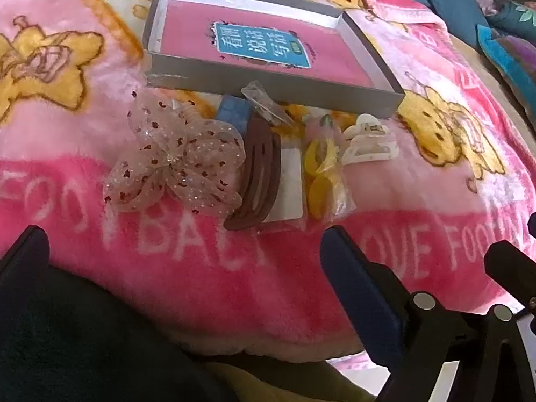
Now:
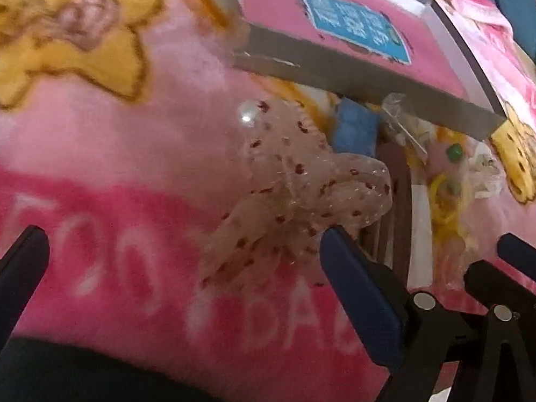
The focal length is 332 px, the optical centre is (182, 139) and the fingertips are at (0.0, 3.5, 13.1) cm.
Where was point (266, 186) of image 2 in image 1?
[147, 145]
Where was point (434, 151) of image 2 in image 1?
[310, 124]
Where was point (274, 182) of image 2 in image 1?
[149, 141]
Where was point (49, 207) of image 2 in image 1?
[22, 176]
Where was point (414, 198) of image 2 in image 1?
[283, 156]
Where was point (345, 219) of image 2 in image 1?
[214, 168]
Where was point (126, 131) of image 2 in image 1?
[70, 127]
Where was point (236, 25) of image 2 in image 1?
[144, 56]
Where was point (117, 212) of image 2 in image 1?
[62, 171]
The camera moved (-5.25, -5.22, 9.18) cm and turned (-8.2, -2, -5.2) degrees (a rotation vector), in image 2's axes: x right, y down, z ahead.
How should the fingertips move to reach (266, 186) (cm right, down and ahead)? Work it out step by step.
Match in image 1: (147, 145)
Lens distortion: small
With the camera's turn undone = (147, 145) rotated by (8.2, 2, 5.2) degrees = (160, 95)
Disparity in x = 160 − 266 = -106 px
Pixels from centre = 160 − 182 = -22 px
Depth = (focal length × move right − pixels from centre × move ahead) / disparity = (332 × (-5.25) − (-22) × 9.18) / (-106) = (-1743 − (-201.96)) / (-106) = -1541.04 / (-106) = 14.5 cm
Right of the camera = (x − centre x) × depth / focal length = (266 − 182) × 14.5 / 332 = 3.7 cm
Down from the camera = (y − centre y) × depth / focal length = (186 − 139) × 14.5 / 332 = 2.1 cm
Offset = (right, down, depth) − fingertips = (3.7, 2.1, 14.5) − (0.0, 3.5, 13.1) = (3.7, -1.4, 1.4) cm
Is that point where the fingertips would close? no
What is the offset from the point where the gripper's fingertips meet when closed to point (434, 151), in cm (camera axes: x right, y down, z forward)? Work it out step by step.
Match in image 1: (310, 124)
Lens distortion: too large to triangulate
Depth ≈ 19.0 cm
Right of the camera ≈ 18.4 cm
Down from the camera ≈ 0.9 cm
Offset = (right, down, depth) − fingertips = (18.4, 0.9, 19.0) − (0.0, 3.5, 13.1) = (18.4, -2.6, 5.9) cm
Is that point where the fingertips would close? no
